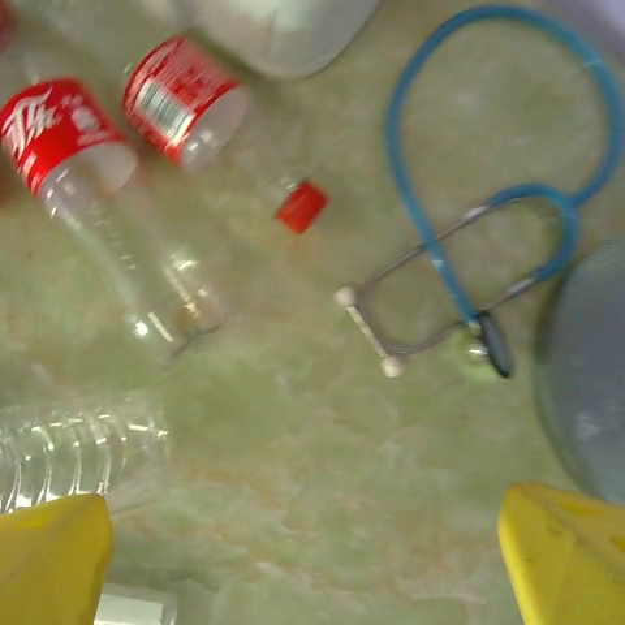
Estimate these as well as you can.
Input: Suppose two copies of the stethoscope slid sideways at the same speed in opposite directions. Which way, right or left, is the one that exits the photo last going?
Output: Left.
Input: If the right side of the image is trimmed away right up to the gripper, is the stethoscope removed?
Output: Yes.
